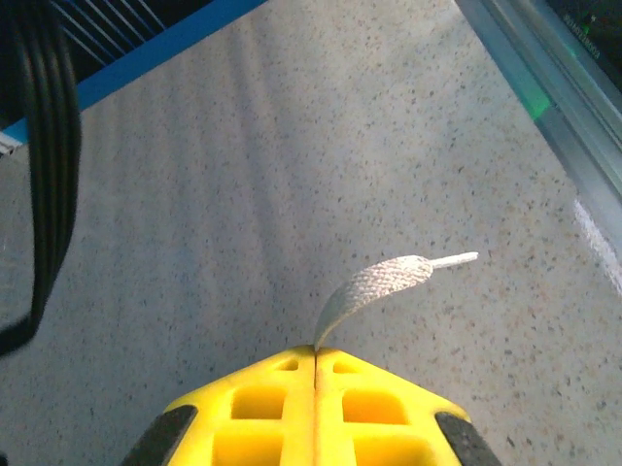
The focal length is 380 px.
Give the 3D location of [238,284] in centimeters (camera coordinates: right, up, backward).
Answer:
(-6.1, -4.4, -31.8)

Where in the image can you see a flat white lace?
(374,286)

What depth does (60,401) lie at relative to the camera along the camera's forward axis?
34.9 centimetres

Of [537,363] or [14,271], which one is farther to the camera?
[14,271]

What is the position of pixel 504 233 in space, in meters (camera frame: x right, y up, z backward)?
(0.129, -0.001, -0.250)

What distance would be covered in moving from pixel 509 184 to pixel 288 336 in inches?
7.55

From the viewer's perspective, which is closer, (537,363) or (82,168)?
(537,363)

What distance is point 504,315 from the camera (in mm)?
233

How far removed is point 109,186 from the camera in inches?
17.13

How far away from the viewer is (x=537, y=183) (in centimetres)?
25.2

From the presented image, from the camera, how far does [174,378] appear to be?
12.23 inches

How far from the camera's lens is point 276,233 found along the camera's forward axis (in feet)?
1.056

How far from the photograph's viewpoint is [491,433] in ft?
0.704

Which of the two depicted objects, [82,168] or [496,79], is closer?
[496,79]

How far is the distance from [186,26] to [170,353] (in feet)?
1.436

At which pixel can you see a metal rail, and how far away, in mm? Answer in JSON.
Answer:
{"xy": [554, 107], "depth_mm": 272}

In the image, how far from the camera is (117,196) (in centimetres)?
42.4

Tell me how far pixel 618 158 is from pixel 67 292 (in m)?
0.497

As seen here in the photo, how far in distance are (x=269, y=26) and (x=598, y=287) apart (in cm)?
39.9
